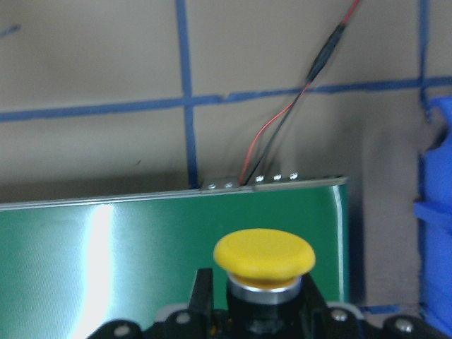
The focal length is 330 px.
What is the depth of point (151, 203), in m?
0.274
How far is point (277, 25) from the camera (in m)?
0.322
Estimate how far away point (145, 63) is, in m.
0.329
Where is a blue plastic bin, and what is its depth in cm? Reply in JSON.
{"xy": [433, 211], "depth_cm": 30.8}
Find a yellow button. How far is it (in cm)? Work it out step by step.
Location: (263, 257)
Opposite edges: (214, 257), (314, 257)
Span in the image = 314 - 214 = 100 px
Physical span ≈ 4.3 cm
Distance = focal length * physical span / span in the image = 330 * 4.3 / 100 = 14.2 cm
